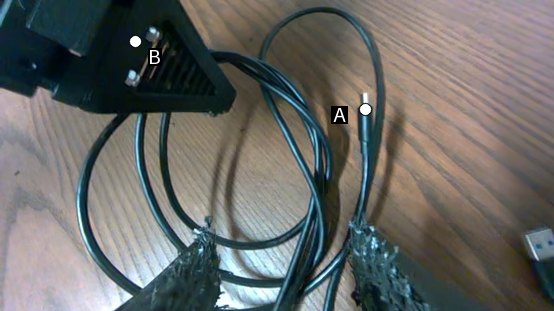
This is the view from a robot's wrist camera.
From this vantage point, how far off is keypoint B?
around 115 mm
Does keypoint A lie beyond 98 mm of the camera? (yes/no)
yes
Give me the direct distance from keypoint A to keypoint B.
around 129 mm
